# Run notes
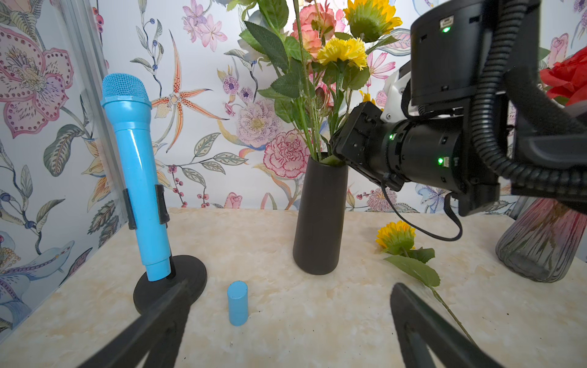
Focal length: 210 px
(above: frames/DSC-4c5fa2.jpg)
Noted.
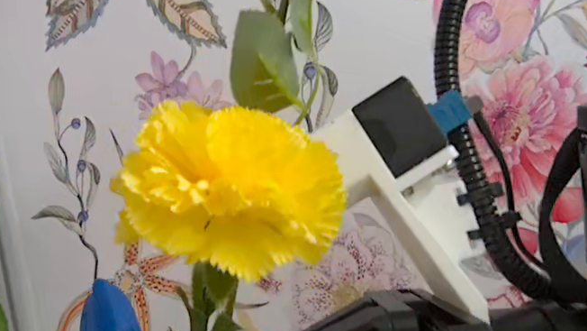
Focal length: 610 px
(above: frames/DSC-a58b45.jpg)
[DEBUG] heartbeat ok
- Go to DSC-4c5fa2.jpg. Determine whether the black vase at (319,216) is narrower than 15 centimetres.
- yes
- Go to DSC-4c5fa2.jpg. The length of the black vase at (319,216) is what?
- about 22 centimetres
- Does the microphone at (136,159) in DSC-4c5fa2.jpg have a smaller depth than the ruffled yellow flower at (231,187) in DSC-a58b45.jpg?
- no
